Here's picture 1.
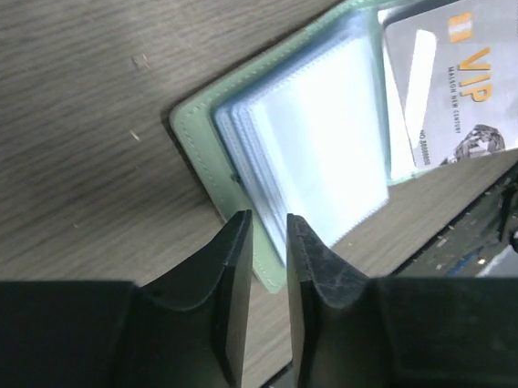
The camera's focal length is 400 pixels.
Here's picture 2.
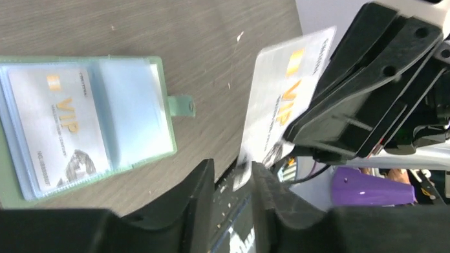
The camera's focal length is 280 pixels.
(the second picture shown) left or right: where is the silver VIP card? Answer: left
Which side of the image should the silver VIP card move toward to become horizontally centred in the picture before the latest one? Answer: left
